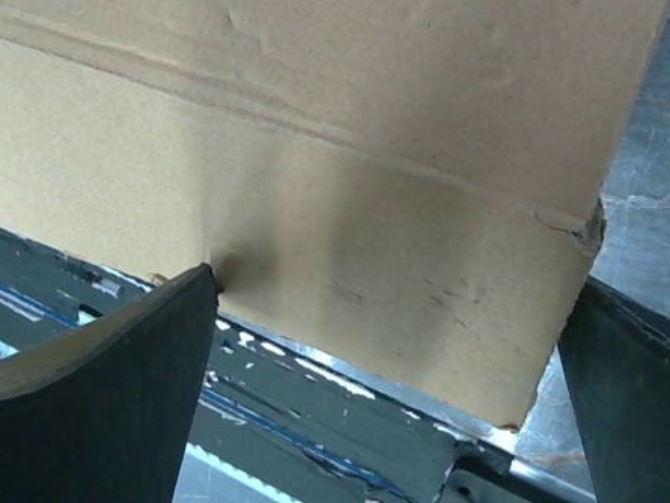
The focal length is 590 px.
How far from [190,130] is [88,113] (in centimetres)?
3.0

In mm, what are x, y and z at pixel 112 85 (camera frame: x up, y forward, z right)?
(39, 139, -52)

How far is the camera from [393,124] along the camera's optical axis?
11.4cm

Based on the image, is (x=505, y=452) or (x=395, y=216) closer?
(x=395, y=216)

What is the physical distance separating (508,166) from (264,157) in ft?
0.173

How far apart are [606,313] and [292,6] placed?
0.086 m

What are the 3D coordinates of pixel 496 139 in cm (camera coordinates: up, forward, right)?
(2.1, 10.7, 3.0)

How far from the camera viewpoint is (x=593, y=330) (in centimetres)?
11.7

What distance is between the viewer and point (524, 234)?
0.112m

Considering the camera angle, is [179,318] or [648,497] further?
[179,318]

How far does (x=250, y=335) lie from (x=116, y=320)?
227 mm

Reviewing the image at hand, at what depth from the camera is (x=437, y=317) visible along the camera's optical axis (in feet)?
0.423

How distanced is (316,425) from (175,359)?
0.234 meters

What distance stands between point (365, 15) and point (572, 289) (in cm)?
6.7

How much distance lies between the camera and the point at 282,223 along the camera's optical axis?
0.135 meters

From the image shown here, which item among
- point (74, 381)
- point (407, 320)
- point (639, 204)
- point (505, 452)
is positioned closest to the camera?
point (74, 381)

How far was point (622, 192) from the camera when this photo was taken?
20.8cm

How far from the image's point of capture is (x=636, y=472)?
0.098m

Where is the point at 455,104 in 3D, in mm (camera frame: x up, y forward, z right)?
(28, 107, 23)

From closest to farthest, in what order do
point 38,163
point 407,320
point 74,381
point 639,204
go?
1. point 74,381
2. point 407,320
3. point 38,163
4. point 639,204

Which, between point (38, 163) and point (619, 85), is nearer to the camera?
point (619, 85)

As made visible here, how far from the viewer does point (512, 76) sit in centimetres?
10.1

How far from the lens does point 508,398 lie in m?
0.132
